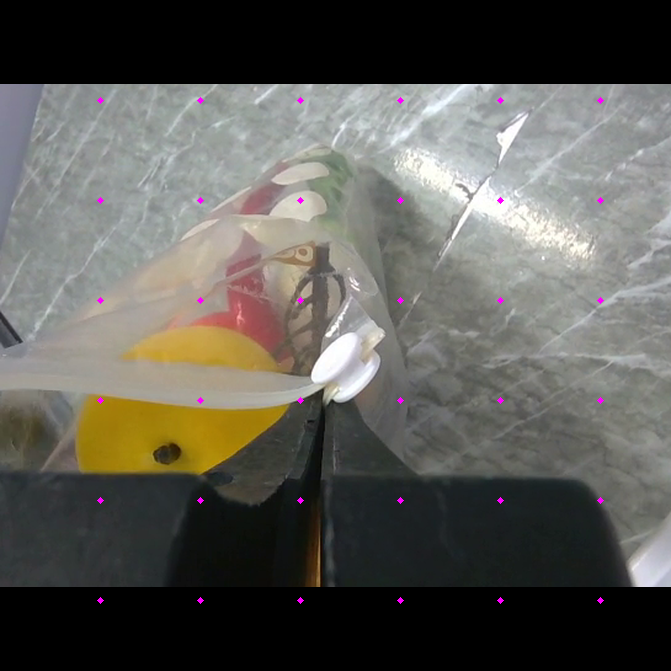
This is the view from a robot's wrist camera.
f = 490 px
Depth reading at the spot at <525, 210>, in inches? The distance between the lens and the spot at <525, 210> is 10.4 in.
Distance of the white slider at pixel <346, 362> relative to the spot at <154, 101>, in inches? The spot at <154, 101> and the white slider at pixel <346, 362> sit about 16.2 in from each other.
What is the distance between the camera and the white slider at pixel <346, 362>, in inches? Measured from the camera, the white slider at pixel <346, 362> is 4.8 in away.
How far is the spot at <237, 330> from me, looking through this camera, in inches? The range from the camera to the spot at <237, 330> is 7.1 in.
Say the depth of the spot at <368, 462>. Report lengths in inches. The spot at <368, 462> appears at a camera distance of 3.3 in.
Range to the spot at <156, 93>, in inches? From the lens, the spot at <156, 93> is about 16.8 in away.
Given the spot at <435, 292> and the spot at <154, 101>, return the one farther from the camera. For the spot at <435, 292> versus the spot at <154, 101>, the deeper object is the spot at <154, 101>.
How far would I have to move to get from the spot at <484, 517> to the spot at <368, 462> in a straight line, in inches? The estimated distance from the spot at <368, 462> to the spot at <484, 517> is 2.1 in.
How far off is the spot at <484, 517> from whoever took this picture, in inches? Measured from the camera, the spot at <484, 517> is 1.3 in away.
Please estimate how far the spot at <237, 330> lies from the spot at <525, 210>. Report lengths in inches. The actual distance between the spot at <237, 330> and the spot at <525, 210> is close to 7.0 in.
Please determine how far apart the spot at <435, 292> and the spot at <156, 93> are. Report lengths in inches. The distance separating the spot at <435, 292> and the spot at <156, 93> is roughly 12.6 in.
